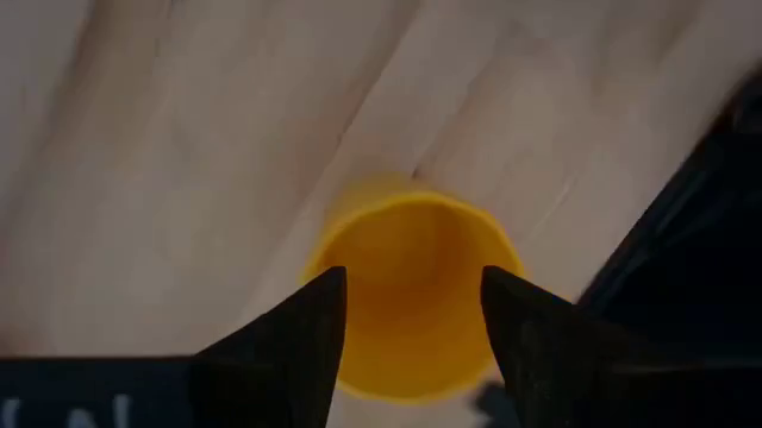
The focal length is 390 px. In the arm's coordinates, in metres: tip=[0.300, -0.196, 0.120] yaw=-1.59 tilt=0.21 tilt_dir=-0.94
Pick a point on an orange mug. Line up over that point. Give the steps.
Orange mug: pixel (410, 291)
Spot straight below the gripper: (365, 204)
Gap right in the image ≈ 0.025 m
Gap up in the image ≈ -0.053 m
Image right, in the arm's axes = (cos(yaw), sin(yaw)) = (cos(-1.59), sin(-1.59)) = (-0.019, -1.000)
Image up, in the arm's axes = (-sin(yaw), cos(yaw)) = (1.000, -0.019)
Move = gap right * image right + gap up * image up = 0.025 * (-0.019, -1.000) + (-0.053) * (1.000, -0.019) = (-0.053, -0.024) m
New position = tip + move = (0.300, -0.196) + (-0.053, -0.024) = (0.247, -0.220) m
Length of the move = sqrt((-0.053)^2 + (-0.024)^2) = 0.058 m
Lined up already (within 0.02 m)? 0.058 >= 0.02, so no
